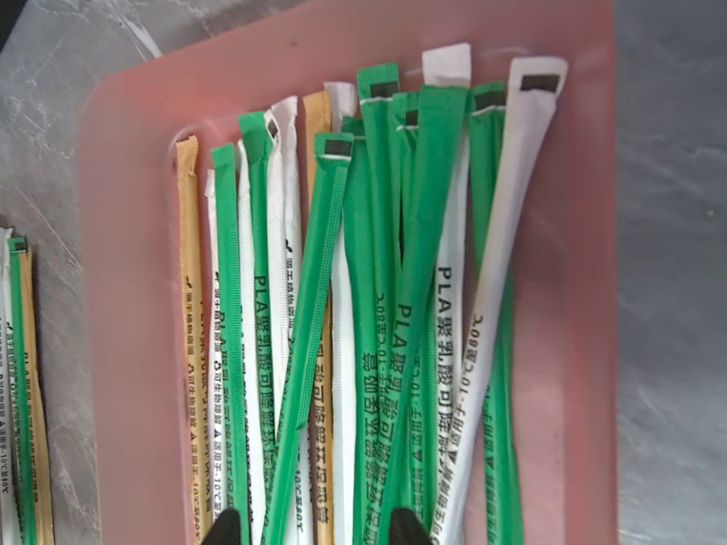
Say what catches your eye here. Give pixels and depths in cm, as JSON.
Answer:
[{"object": "boxed straws", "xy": [369, 245], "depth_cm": 16.0}]

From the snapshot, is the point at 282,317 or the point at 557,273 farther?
the point at 282,317

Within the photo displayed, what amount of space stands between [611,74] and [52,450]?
1.087 ft

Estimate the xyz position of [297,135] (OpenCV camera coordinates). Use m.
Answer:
(-0.027, -0.051, 0.172)

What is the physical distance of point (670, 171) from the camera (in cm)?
13.4

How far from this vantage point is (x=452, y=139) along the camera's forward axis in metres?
0.145

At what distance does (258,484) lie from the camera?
18.1 cm

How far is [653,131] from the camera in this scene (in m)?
0.136

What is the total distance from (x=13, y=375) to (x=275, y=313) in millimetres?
210

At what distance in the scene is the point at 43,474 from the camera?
250 millimetres

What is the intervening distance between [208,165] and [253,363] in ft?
0.280

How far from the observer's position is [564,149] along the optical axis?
14.4 cm

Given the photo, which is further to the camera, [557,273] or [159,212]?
[159,212]

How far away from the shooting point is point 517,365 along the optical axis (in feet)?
0.491

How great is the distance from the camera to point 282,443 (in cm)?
16.5

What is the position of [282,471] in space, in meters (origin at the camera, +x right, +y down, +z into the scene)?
(-0.032, 0.074, 0.166)

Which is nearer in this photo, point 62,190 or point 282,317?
point 282,317

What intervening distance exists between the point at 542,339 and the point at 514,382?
0.64 inches
